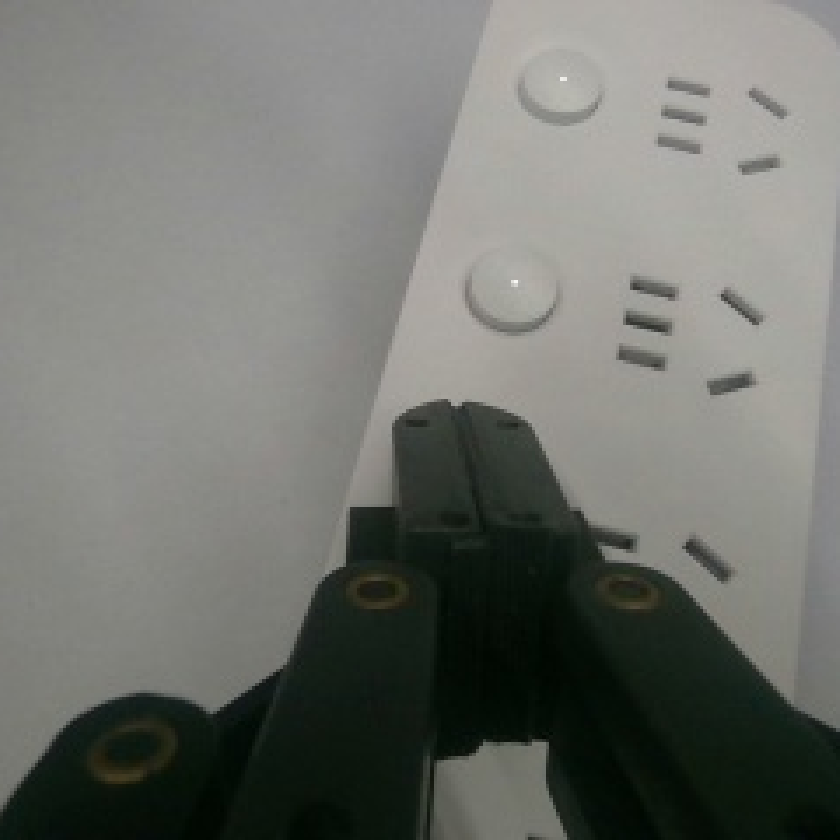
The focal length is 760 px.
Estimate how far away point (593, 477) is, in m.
0.113
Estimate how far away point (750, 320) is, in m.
0.121
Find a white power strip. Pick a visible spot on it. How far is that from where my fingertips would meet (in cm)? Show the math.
Where the fingertips would meet: pixel (433, 478), depth ≈ 11.2 cm
White power strip: pixel (614, 313), depth ≈ 12.1 cm
Forward = object depth - fingertip depth = 12.1 - 11.2 = 0.9 cm
Right of the fingertips ≈ 3.0 cm
Down from the fingertips ≈ -2.6 cm
Total distance = √(forward² + right² + down²) = √(0.9² + 3.0² + (-2.6)²) = 4.1 cm
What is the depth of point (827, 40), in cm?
13.8
